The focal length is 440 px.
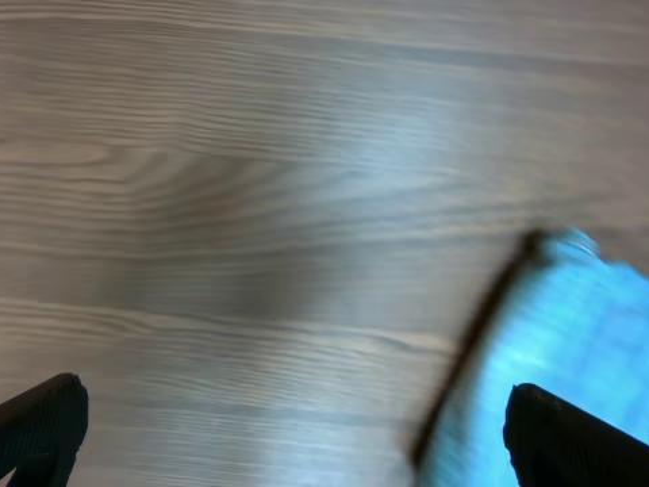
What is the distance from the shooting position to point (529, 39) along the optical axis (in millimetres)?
320

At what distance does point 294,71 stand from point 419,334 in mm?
219

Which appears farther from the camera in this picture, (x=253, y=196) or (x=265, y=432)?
(x=265, y=432)

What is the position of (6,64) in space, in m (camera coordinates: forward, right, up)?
(0.299, -0.229, 0.129)

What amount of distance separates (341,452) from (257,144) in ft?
0.830

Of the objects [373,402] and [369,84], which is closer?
[369,84]

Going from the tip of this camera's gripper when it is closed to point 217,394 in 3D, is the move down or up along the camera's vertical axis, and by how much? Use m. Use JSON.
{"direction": "down", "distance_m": 0.086}

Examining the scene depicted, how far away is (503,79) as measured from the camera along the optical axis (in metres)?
0.323

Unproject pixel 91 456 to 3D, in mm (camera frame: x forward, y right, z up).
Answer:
(344, -190, -174)

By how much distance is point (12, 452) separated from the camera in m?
0.069

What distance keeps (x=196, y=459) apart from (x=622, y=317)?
351mm

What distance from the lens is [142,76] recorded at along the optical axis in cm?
30.7

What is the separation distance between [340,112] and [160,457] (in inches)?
12.08

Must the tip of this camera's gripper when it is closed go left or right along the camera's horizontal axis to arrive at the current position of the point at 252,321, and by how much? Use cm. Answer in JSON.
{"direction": "left", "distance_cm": 5.0}

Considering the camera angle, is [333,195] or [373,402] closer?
[333,195]

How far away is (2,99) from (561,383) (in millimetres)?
464

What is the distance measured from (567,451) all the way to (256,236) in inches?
10.65

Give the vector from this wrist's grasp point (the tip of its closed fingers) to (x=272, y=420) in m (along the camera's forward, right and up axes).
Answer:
(0.254, -0.036, -0.107)

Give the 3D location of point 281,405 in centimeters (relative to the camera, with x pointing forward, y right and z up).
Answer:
(34.8, -3.4, -12.9)

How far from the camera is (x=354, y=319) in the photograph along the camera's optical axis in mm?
341

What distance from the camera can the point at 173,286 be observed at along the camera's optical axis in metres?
0.329

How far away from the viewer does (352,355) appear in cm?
34.5

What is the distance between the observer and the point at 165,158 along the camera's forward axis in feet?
1.036

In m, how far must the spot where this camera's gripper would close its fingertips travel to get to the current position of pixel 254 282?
0.242

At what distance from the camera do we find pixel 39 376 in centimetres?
33.2
